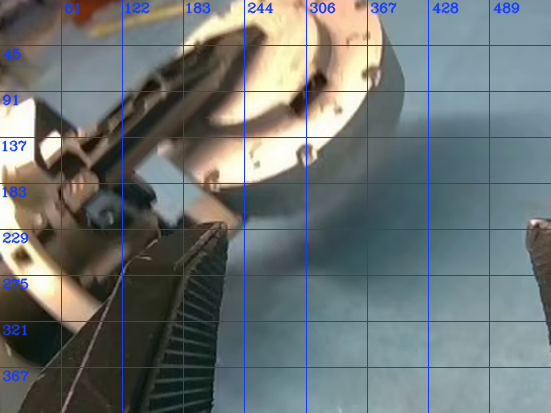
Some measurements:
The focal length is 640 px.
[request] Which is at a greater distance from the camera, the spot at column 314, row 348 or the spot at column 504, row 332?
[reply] the spot at column 314, row 348
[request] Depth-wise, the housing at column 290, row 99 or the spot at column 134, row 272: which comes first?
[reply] the spot at column 134, row 272
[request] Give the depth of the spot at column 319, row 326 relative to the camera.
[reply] 24.0 cm
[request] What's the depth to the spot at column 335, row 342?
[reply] 23.0 cm
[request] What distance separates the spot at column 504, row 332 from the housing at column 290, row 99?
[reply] 9.5 cm
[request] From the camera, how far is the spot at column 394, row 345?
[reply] 21.5 cm
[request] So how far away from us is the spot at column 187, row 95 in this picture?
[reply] 20.1 cm
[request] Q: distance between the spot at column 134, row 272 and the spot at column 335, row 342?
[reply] 15.8 cm
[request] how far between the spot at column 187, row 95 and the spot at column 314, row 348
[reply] 10.0 cm
